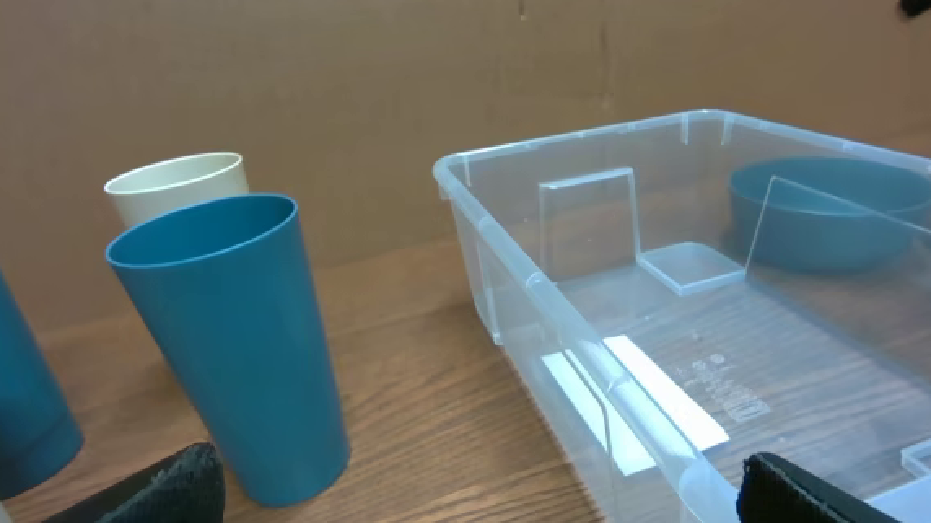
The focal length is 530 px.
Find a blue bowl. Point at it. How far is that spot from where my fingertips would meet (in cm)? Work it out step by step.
Where the fingertips would meet: pixel (480, 471), depth ≈ 9.5 cm
Blue bowl: pixel (835, 232), depth ≈ 36.6 cm
Ahead = object depth - fingertip depth = 36.6 - 9.5 = 27.1 cm
Right of the fingertips ≈ 24.5 cm
Down from the fingertips ≈ -7.0 cm
Straight-line distance = sqrt(ahead^2 + right^2 + down^2) = sqrt(27.1^2 + 24.5^2 + (-7.0)^2) = 37.2 cm
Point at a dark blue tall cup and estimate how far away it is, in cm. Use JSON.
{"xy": [210, 264], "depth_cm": 22.9}
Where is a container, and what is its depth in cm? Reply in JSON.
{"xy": [702, 354], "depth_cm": 38.8}
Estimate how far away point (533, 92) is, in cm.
60.0
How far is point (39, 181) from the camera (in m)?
0.476
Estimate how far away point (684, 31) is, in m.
0.632
